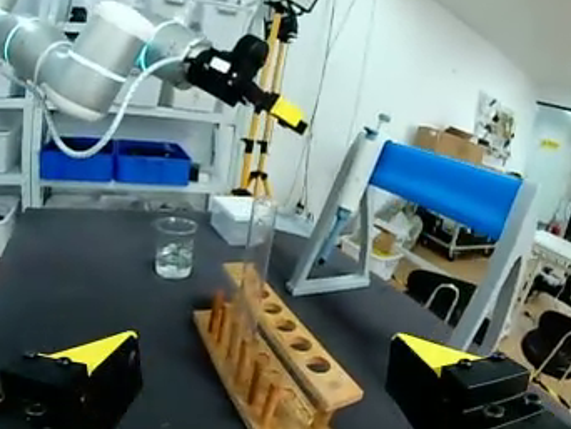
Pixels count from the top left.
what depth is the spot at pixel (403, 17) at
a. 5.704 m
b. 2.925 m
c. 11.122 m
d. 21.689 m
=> b.
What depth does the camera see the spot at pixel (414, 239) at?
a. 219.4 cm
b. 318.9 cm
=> b.
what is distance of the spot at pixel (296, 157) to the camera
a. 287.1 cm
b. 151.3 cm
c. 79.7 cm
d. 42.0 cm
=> a.
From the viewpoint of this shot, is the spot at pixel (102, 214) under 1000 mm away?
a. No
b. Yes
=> b.
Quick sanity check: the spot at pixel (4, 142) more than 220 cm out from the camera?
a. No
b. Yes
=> a.
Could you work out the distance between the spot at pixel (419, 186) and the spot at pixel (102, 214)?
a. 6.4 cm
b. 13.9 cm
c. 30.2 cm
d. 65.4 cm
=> d.
